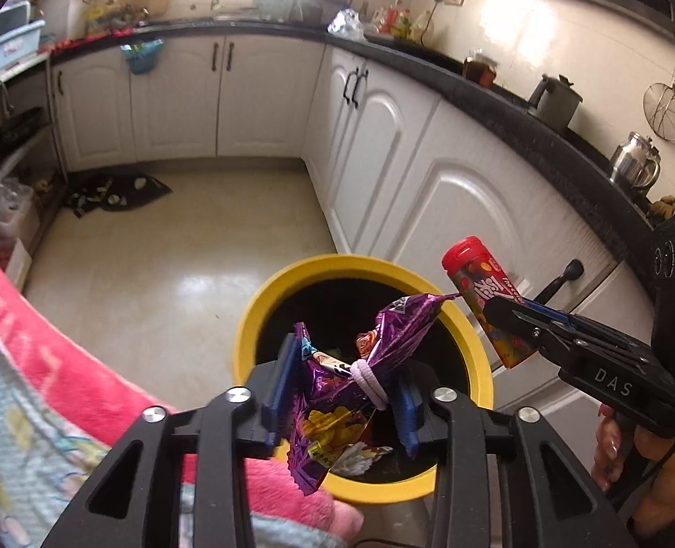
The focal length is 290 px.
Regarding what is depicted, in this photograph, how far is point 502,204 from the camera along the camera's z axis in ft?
1.08

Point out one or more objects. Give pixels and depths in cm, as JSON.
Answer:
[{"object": "crumpled purple snack bag", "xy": [338, 391], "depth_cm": 9.2}, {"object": "tube", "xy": [475, 272], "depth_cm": 17.1}, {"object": "yellow-rimmed trash bin", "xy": [264, 303], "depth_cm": 26.7}, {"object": "dark rag", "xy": [116, 193], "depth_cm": 98.8}]

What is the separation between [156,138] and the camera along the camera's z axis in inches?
39.28

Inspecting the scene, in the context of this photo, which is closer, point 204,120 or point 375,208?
point 375,208

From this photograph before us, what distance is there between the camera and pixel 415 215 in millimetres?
529

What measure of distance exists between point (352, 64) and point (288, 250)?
696 mm

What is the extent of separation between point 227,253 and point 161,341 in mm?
402

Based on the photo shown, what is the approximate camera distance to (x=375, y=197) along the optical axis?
676mm

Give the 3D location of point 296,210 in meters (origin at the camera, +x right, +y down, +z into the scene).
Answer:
(-0.178, -0.275, 1.203)

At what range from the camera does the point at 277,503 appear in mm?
127

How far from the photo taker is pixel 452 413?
0.222ft

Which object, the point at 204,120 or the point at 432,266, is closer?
the point at 432,266

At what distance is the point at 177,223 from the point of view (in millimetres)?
997

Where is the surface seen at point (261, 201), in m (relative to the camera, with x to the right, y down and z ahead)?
(-0.334, -0.317, 1.191)

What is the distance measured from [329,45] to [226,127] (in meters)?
0.57

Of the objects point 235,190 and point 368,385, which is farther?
point 235,190

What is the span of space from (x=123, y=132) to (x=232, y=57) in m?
0.60

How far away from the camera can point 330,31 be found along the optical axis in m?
0.91
